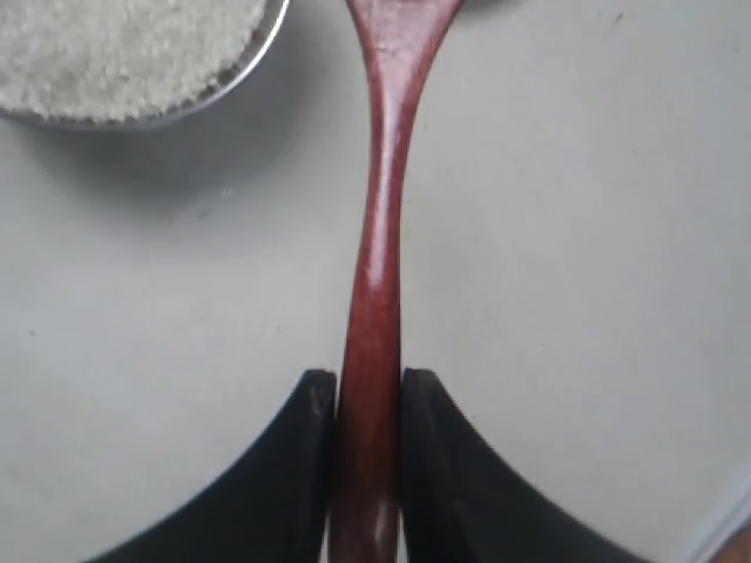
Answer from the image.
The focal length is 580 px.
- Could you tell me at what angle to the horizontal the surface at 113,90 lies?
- 7°
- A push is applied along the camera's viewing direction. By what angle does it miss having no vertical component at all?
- 59°
